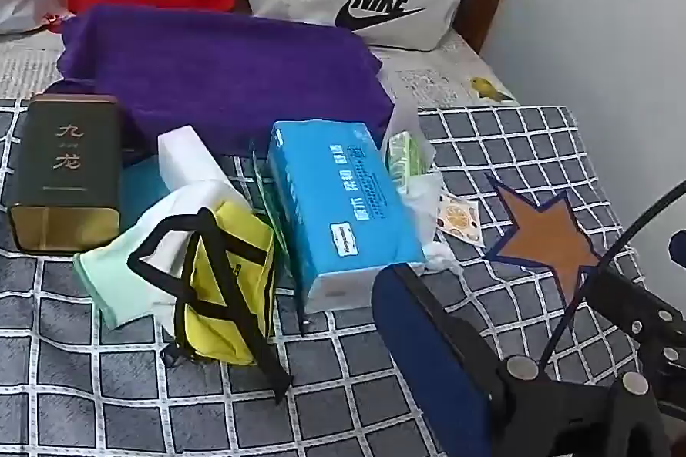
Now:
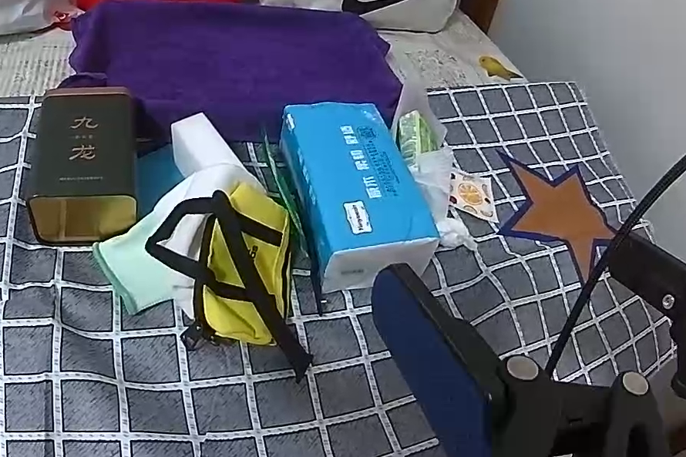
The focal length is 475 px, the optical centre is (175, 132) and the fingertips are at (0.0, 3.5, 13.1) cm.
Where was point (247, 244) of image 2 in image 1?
[230, 262]
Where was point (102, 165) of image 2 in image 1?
[86, 175]
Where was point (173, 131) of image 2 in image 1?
[159, 143]
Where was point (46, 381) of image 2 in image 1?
[22, 394]
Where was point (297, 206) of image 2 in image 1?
[282, 225]
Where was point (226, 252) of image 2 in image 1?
[209, 270]
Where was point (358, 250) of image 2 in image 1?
[342, 273]
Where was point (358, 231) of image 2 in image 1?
[343, 253]
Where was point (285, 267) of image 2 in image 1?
[268, 287]
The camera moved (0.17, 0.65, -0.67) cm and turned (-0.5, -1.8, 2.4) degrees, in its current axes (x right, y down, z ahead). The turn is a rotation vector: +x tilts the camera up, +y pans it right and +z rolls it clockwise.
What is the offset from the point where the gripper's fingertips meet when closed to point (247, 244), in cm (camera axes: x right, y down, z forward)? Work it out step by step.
Same point in image 1: (230, 262)
Lens distortion: too large to triangulate
Estimated depth: about 31.5 cm
Right of the camera: about 4.9 cm
Down from the camera: about 7.7 cm
From the fingertips = (right, down, depth) - fingertips = (4.9, 7.7, 31.5) - (0.0, 3.5, 13.1) = (4.9, 4.2, 18.4) cm
Between the fingers? no
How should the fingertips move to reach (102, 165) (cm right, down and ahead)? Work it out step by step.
Same point in image 1: (86, 175)
Lens distortion: small
Without the rotation = (86, 175) rotated by (0.5, 1.8, -2.4) degrees = (103, 174)
Disparity in y = 174 - 165 = 9 px, too small to triangulate
Estimated depth: about 34.0 cm
Right of the camera = (x - centre x) * depth / focal length = (102 - 175) * 34.0 / 475 = -5.2 cm
Down from the camera = (y - centre y) * depth / focal length = (165 - 132) * 34.0 / 475 = 2.4 cm
From the fingertips = (right, down, depth) - fingertips = (-5.2, 2.4, 34.0) - (0.0, 3.5, 13.1) = (-5.2, -1.1, 20.9) cm
Between the fingers? no
